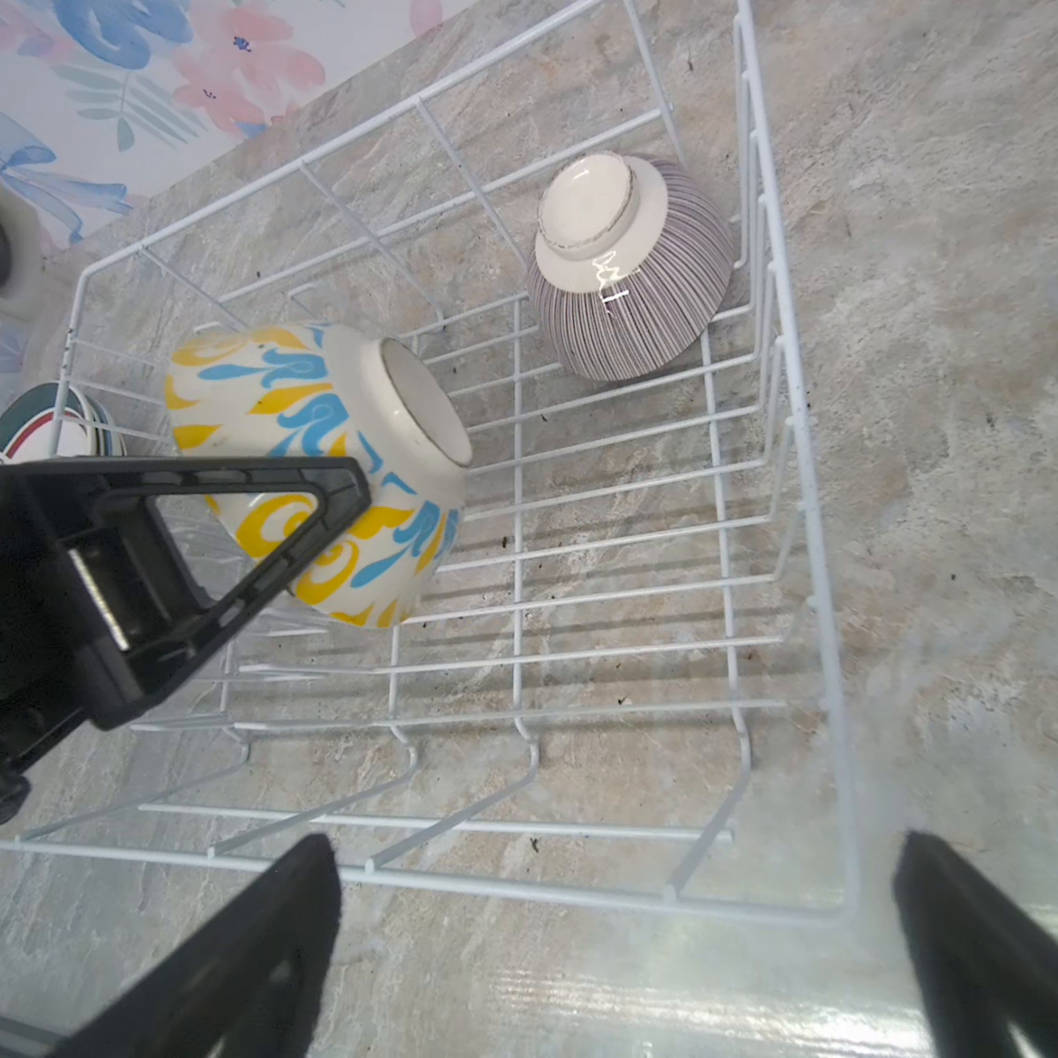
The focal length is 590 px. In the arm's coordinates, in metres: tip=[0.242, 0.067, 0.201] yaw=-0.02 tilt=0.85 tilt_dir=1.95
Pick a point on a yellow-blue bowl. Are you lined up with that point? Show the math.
Yellow-blue bowl: at (330, 439)
Spot straight below the gripper: (785, 772)
Error right in the image ≈ -0.108 m
Error up in the image ≈ 0.102 m
Image right, in the arm's axes = (cos(yaw), sin(yaw)) = (cos(-0.02), sin(-0.02)) = (1.000, -0.020)
Image up, in the arm's axes = (-sin(yaw), cos(yaw)) = (0.020, 1.000)
Move = error right * image right + error up * image up = -0.108 * (1.000, -0.020) + 0.102 * (0.020, 1.000) = (-0.106, 0.104) m
New position = tip + move = (0.242, 0.067) + (-0.106, 0.104) = (0.136, 0.171) m
Length of the move = sqrt((-0.106)^2 + 0.104^2) = 0.148 m
Lined up (within 0.02 m)? 0.148 >= 0.02, so no
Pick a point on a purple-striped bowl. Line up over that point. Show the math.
Purple-striped bowl: at (634, 274)
Spot straight below the gripper: (785, 772)
Error right in the image ≈ -0.039 m
Error up in the image ≈ 0.204 m
Image right, in the arm's axes = (cos(yaw), sin(yaw)) = (cos(-0.02), sin(-0.02)) = (1.000, -0.020)
Image up, in the arm's axes = (-sin(yaw), cos(yaw)) = (0.020, 1.000)
Move = error right * image right + error up * image up = -0.039 * (1.000, -0.020) + 0.204 * (0.020, 1.000) = (-0.035, 0.205) m
New position = tip + move = (0.242, 0.067) + (-0.035, 0.205) = (0.207, 0.272) m
Length of the move = sqrt((-0.035)^2 + 0.205^2) = 0.208 m
Lined up already (within 0.02 m)? 0.208 >= 0.02, so no
